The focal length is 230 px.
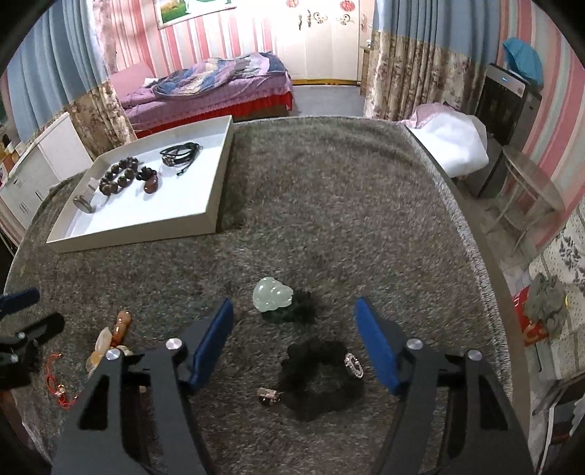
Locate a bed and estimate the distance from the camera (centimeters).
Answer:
[223, 87], 161.2 centimeters

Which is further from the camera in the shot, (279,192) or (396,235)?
(279,192)

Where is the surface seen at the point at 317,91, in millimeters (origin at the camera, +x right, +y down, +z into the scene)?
(335, -2038, 2594)

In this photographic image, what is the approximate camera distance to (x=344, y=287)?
7.52 inches

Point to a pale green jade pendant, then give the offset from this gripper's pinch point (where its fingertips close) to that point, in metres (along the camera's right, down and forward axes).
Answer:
[272,294], offset (-0.018, 0.009, 0.054)

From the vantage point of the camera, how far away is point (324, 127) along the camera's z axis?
14.19 inches

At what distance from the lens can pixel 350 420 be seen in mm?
123

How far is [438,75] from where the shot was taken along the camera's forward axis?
98.2 centimetres

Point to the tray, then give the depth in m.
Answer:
[146, 227], 0.209 m

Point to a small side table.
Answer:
(530, 190)

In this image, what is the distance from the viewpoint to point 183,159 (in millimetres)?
312

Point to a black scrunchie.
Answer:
(318, 376)

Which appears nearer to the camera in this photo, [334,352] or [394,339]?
[394,339]

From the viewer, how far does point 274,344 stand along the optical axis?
0.164 meters

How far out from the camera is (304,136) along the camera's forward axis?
341 millimetres

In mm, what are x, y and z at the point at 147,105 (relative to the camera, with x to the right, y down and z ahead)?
(-1471, -1356, 1621)

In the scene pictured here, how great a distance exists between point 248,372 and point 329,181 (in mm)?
230

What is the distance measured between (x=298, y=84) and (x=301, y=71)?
0.223 meters

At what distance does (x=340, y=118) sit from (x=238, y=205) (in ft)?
0.905

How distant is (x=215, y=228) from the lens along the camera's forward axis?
23.0cm

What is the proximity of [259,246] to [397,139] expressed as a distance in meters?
0.303

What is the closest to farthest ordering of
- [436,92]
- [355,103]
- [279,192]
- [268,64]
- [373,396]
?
[373,396], [279,192], [436,92], [268,64], [355,103]
